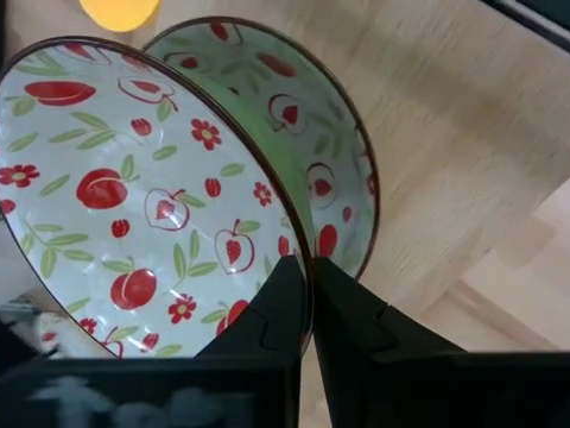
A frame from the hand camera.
The spot at (520, 196) is at a depth of 152 millimetres.
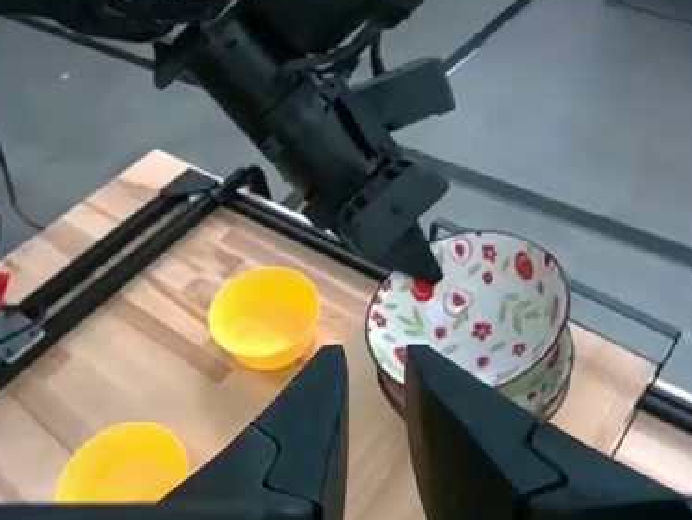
The spot at (344, 268) is at a depth of 728 millimetres.
